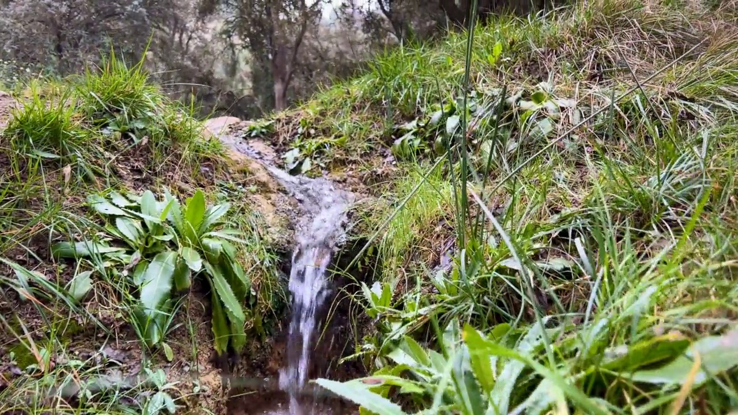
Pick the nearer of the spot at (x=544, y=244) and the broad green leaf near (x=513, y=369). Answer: the broad green leaf near (x=513, y=369)
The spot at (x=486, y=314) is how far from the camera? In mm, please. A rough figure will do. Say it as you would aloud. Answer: seven hundred twenty-nine millimetres
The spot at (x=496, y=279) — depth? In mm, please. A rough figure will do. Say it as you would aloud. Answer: seven hundred fifty-seven millimetres
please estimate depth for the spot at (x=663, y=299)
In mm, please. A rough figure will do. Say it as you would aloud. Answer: five hundred thirty-six millimetres
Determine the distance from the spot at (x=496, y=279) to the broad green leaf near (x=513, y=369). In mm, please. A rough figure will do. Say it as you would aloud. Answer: two hundred forty-four millimetres
